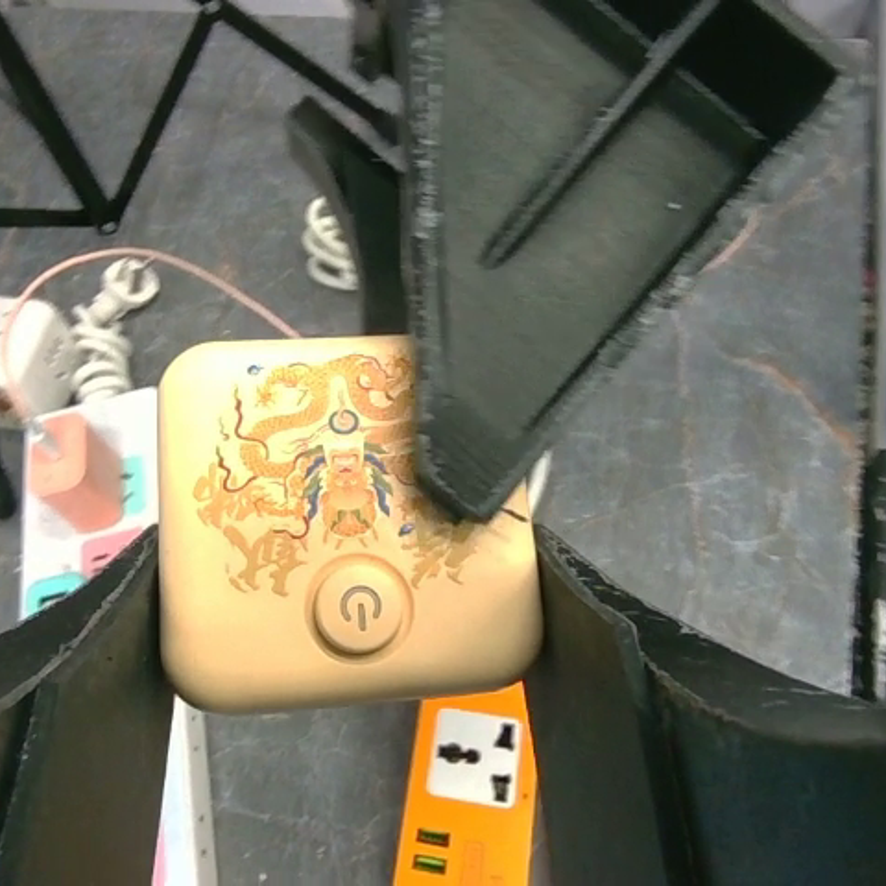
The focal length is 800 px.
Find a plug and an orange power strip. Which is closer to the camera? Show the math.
Plug: at (76, 462), depth ≈ 36.7 cm
Orange power strip: at (467, 829), depth ≈ 30.3 cm
Comparison: 30.3 < 36.7
Closer: orange power strip
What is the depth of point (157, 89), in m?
0.625
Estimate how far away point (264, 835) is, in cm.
34.2
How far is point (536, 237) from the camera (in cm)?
11.6
